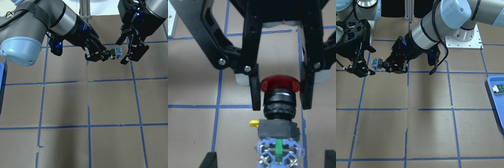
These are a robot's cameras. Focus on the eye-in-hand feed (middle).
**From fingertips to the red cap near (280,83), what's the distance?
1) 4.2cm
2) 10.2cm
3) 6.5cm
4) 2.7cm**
3)

